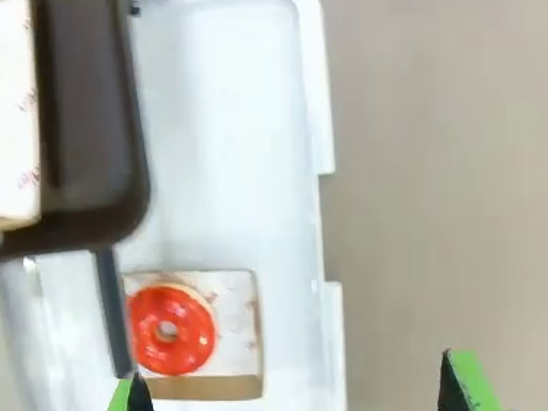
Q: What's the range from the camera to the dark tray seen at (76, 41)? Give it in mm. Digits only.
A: 241
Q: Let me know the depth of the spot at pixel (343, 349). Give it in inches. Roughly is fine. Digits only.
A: 19
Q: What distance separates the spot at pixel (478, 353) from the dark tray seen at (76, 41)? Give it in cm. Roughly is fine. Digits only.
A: 46
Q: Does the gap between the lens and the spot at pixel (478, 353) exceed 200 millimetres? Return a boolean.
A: True
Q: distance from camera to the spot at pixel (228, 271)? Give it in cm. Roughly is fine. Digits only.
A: 48
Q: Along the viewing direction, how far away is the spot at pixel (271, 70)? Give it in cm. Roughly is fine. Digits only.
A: 46
